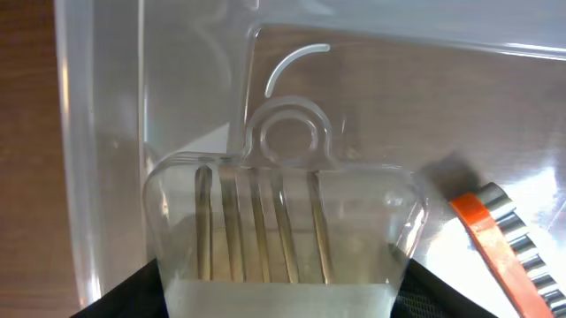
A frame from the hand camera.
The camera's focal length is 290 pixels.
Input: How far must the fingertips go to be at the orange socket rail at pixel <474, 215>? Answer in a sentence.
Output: The gap between the jaw tips and the orange socket rail at pixel <474, 215> is about 11 cm.
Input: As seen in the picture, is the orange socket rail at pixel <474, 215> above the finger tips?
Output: Yes.
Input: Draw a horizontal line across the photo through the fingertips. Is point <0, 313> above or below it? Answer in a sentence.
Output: In the photo, point <0, 313> is below the fingertips.
